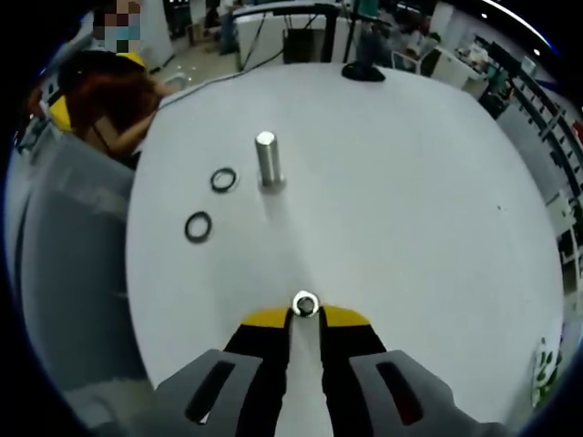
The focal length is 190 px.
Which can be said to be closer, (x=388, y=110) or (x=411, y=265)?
(x=411, y=265)

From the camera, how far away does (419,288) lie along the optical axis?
0.540 ft

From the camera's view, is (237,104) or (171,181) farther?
(237,104)

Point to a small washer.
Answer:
[305,303]

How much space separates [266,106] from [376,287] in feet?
0.976

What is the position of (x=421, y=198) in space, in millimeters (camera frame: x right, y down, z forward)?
(157, -29, 208)

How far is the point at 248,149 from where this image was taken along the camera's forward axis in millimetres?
229

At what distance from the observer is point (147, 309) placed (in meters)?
0.147

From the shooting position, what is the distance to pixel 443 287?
0.537ft

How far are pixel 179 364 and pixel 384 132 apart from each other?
1.317 feet

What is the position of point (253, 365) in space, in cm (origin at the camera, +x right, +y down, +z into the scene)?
(-1.5, 4.9, 5.1)

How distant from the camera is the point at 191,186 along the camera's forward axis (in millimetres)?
207

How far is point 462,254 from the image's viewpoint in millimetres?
179

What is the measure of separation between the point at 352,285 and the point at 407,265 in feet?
0.215

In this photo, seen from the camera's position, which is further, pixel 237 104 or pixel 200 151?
pixel 237 104

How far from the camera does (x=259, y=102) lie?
0.905 ft

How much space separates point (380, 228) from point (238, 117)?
0.255m

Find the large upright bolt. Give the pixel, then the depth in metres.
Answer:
(265, 157), 0.162 metres

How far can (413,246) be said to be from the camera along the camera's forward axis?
0.183m
